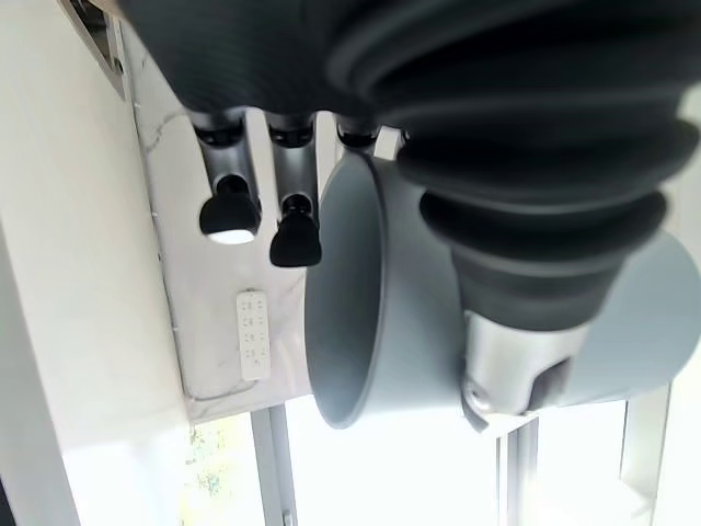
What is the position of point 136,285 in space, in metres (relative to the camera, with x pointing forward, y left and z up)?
(0.488, 0.310, -0.004)

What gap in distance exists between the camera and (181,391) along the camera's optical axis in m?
0.718

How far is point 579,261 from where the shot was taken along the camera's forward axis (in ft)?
0.205

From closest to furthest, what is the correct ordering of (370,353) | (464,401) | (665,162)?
(665,162) → (464,401) → (370,353)

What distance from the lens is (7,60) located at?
222 mm

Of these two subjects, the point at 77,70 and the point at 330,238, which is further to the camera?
the point at 77,70

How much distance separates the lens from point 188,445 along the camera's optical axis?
2.374 ft

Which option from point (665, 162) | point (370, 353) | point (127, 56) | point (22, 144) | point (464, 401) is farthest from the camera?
point (127, 56)

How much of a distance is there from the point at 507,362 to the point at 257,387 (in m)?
0.801

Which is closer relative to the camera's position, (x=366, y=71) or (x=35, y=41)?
(x=366, y=71)

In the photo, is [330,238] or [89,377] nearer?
[330,238]

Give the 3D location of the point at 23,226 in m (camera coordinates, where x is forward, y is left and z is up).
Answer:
(0.225, 0.218, 0.037)

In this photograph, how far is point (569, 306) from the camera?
0.074m

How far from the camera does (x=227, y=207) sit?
11.1 centimetres

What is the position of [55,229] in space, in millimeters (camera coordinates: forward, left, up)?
(269, 234, 42)

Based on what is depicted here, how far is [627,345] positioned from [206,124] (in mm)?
142

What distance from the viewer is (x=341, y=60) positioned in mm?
63

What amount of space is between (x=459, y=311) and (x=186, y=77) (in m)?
0.089

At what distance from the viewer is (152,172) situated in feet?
2.208

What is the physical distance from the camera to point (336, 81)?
0.071m

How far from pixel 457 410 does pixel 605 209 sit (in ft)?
0.261

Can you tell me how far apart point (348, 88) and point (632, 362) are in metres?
0.118

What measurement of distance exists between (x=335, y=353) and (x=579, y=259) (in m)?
0.132
